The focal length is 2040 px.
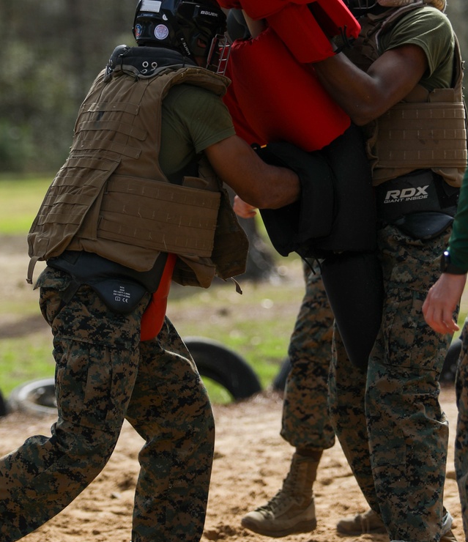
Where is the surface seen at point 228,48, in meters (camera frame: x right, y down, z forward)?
(-0.02, -0.83, 7.59)

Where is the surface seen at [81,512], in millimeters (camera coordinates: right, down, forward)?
(-754, 1195, 10133)

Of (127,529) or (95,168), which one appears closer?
(95,168)

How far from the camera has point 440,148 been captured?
25.1 feet

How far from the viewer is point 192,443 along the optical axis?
7750 millimetres

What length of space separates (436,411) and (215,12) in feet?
5.52

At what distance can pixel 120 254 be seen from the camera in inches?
275

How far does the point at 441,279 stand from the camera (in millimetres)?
6142

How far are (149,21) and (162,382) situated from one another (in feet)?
4.40

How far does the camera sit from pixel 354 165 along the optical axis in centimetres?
752

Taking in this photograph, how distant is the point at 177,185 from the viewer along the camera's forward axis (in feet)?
23.5

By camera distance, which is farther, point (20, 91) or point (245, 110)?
point (20, 91)

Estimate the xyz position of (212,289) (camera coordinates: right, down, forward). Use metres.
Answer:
(-0.25, 0.22, 23.87)

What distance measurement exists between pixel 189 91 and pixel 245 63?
0.45 meters

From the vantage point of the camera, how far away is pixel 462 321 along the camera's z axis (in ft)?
61.4

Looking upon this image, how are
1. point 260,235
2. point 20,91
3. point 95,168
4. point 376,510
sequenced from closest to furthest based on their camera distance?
point 95,168
point 376,510
point 260,235
point 20,91

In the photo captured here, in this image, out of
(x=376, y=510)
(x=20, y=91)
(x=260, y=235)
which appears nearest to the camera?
(x=376, y=510)

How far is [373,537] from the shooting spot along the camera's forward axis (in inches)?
364

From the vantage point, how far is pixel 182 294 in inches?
933

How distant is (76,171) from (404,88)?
1.21 meters

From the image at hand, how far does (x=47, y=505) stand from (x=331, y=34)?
1943mm

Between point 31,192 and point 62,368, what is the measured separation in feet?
137

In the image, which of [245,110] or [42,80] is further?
[42,80]
